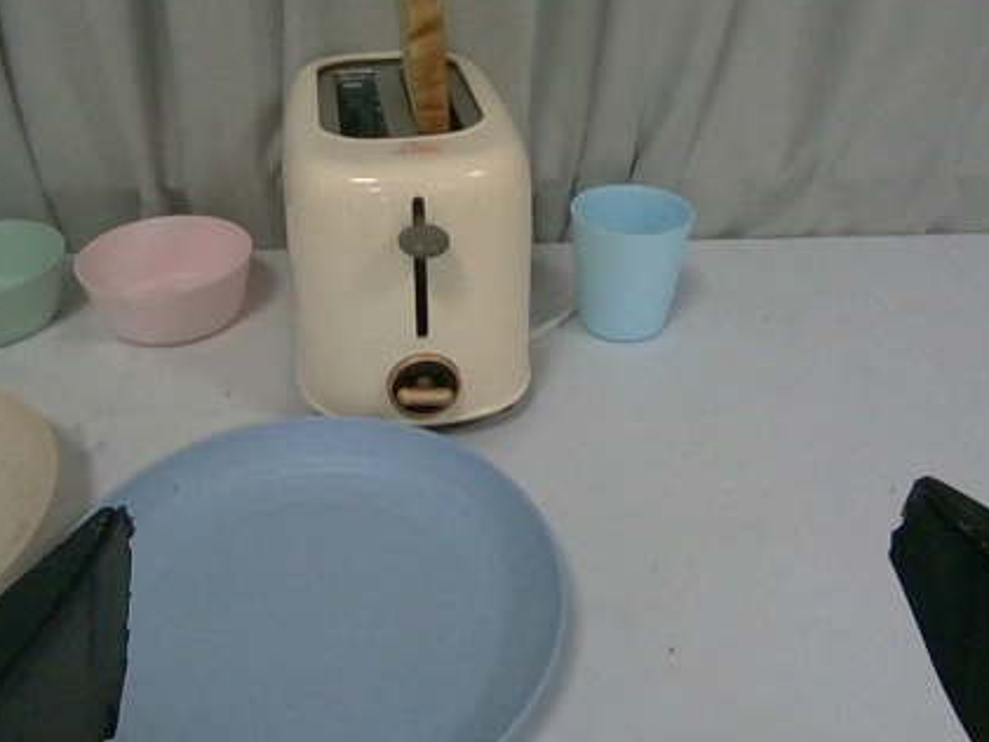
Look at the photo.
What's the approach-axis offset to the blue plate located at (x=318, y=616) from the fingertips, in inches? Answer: Close to 8.6 inches.
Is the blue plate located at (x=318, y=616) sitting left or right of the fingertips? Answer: That's left.
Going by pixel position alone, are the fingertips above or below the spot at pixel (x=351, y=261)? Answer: In the picture, the fingertips are below the spot at pixel (x=351, y=261).
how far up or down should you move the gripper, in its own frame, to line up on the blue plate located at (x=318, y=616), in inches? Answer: The gripper should go 10.4 inches down.
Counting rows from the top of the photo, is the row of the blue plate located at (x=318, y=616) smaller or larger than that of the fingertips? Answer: The row number is larger for the blue plate located at (x=318, y=616).
